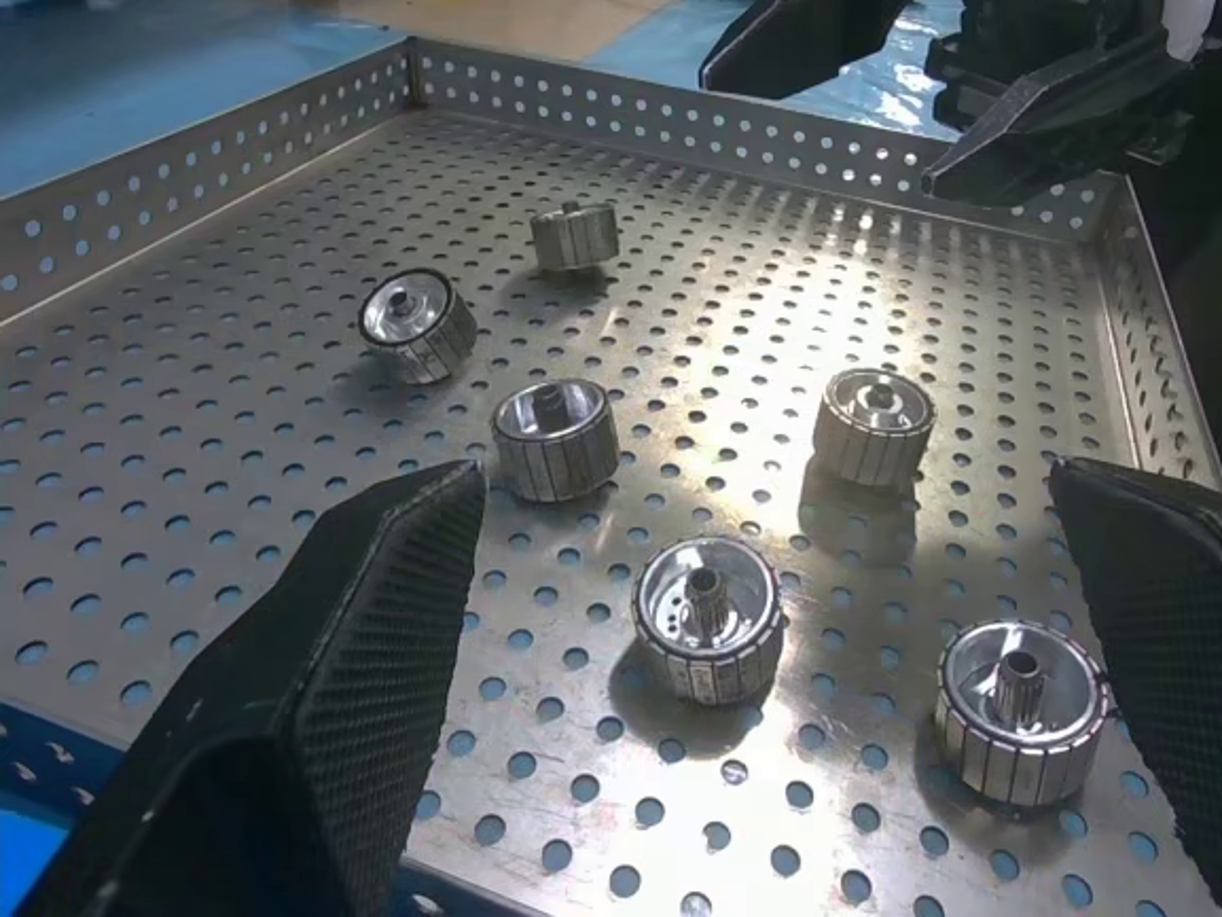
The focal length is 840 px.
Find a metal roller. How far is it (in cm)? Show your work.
Pixel: (553, 428)
Edges: (542, 383), (571, 498)
Apparent size = √((571 − 542)² + (498 − 383)²) = 119 px
True size ≈ 3.7 cm
Distance from the camera = focal length × true size / apparent size = 840 × 3.7 / 119 = 26.1 cm
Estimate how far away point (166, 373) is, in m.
0.291
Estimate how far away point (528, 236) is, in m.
0.389
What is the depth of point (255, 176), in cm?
40.6
